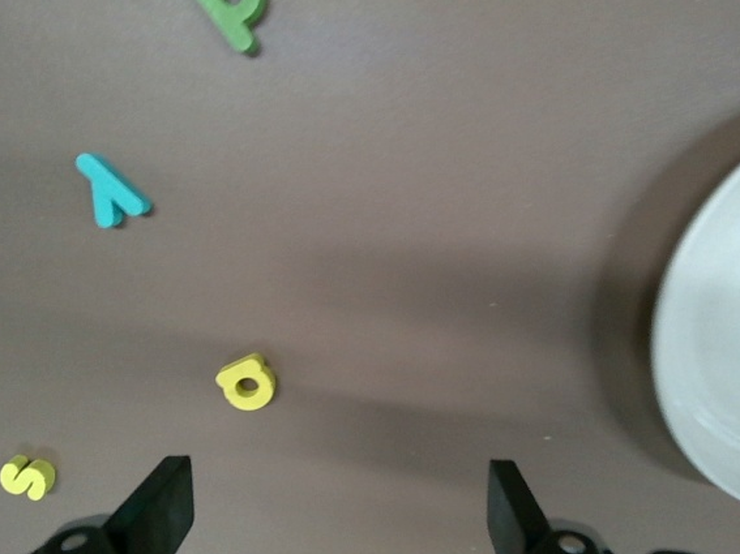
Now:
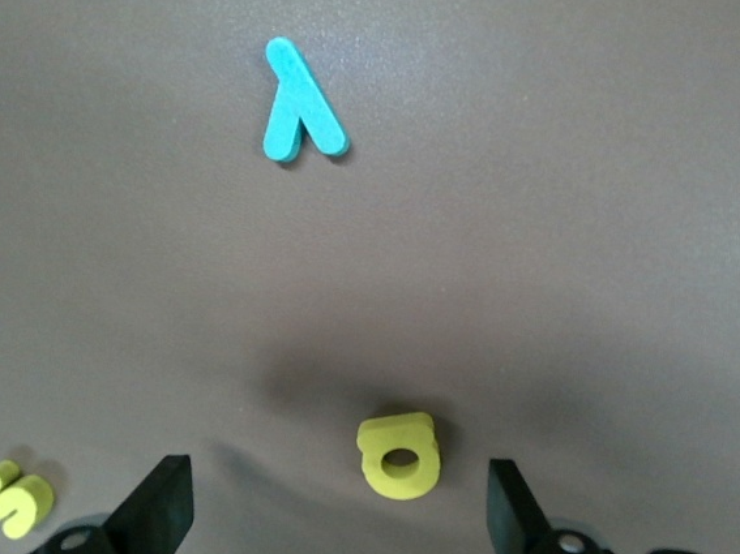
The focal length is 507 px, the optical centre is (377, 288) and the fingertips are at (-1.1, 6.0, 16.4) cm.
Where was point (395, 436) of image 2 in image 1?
[238, 371]
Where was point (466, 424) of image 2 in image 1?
[282, 352]
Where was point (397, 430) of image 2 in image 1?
[238, 368]
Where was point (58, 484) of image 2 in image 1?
[54, 460]
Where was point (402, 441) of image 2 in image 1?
[243, 373]
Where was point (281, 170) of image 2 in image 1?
[114, 230]
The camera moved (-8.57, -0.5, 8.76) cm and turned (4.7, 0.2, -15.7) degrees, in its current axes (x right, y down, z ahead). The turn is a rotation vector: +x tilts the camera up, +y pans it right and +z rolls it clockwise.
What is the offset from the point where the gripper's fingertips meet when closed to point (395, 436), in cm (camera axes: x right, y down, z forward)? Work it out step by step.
Match in image 1: (238, 371)
Lens distortion: small
Without the rotation = (238, 371) rotated by (-4.7, -0.2, 15.7) degrees = (211, 372)
Shift in x = 211 - 395 = -184 px
Pixels from centre = 211 - 377 = -166 px
Depth = (focal length · move right - pixels from centre · move ahead) / shift = (507 · (-8.57) - (-166) · 8.76) / (-184) = (-4344.99 - (-1454.16)) / (-184) = -2890.83 / (-184) = 15.7 cm
Right of the camera = (x - centre x) · depth / focal length = (395 - 377) · 15.7 / 507 = 0.6 cm
Down from the camera = (y - centre y) · depth / focal length = (436 - 288) · 15.7 / 507 = 4.6 cm
From the fingertips = (right, down, depth) - fingertips = (0.6, 4.6, 15.7) - (-1.1, 6.0, 16.4) = (1.7, -1.4, -0.7) cm
If I closed now, would that point be between the fingertips? maybe
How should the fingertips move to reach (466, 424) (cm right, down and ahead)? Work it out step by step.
Match in image 1: (282, 352)
Lens distortion: small
Without the rotation = (282, 352) rotated by (-4.7, -0.2, 15.7) degrees = (259, 365)
Shift in x = 259 - 466 = -207 px
Pixels from centre = 259 - 377 = -118 px
Depth = (focal length · move right - pixels from centre · move ahead) / shift = (507 · (-8.57) - (-118) · 8.76) / (-207) = (-4344.99 - (-1033.68)) / (-207) = -3311.31 / (-207) = 16.0 cm
Right of the camera = (x - centre x) · depth / focal length = (466 - 377) · 16.0 / 507 = 2.8 cm
Down from the camera = (y - centre y) · depth / focal length = (424 - 288) · 16.0 / 507 = 4.3 cm
From the fingertips = (right, down, depth) - fingertips = (2.8, 4.3, 16.0) - (-1.1, 6.0, 16.4) = (3.9, -1.7, -0.4) cm
If I closed now, would that point be between the fingertips? maybe
